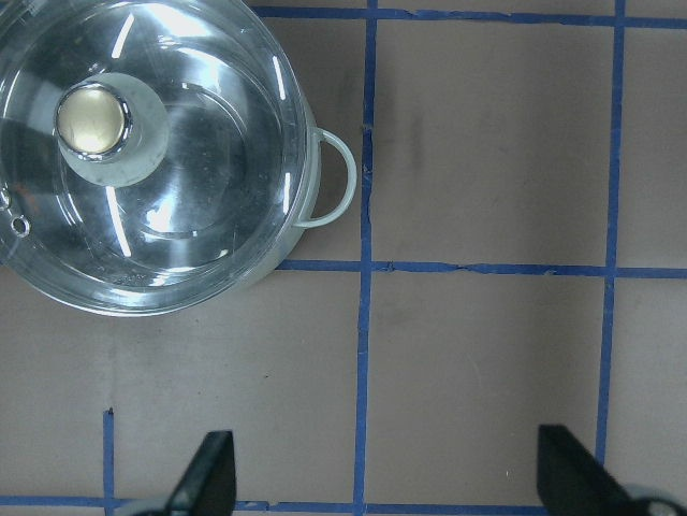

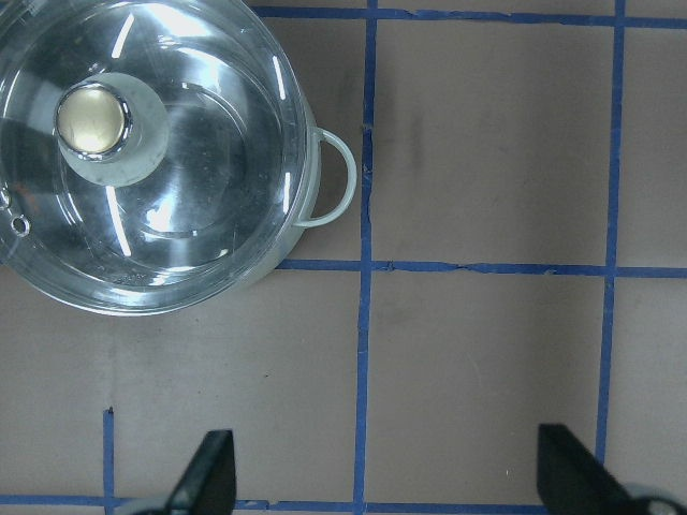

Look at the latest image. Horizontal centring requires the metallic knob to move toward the right.
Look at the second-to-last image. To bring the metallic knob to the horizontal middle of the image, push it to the right.
